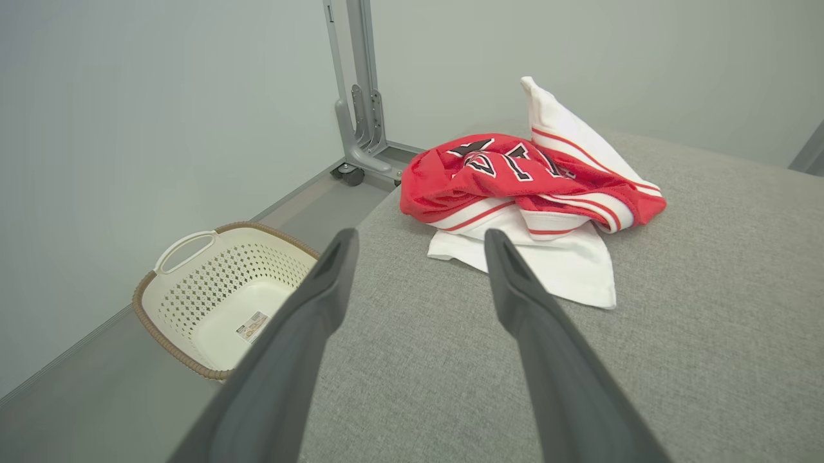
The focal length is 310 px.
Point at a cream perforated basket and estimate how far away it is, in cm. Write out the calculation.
Location: (198, 298)
Endpoints: (170, 246), (256, 312)
Size in the image = sqrt((256 - 170)^2 + (312 - 246)^2) = 108 px
Physical size ≈ 20.9 cm
Distance = focal length * physical size / size in the image = 310 * 20.9 / 108 = 60.0 cm
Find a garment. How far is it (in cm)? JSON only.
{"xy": [493, 181], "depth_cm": 24.5}
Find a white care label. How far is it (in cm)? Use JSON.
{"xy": [250, 330], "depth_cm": 62.4}
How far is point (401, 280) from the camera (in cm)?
24.4
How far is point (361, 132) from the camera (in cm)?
97.6
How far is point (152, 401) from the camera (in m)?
0.522
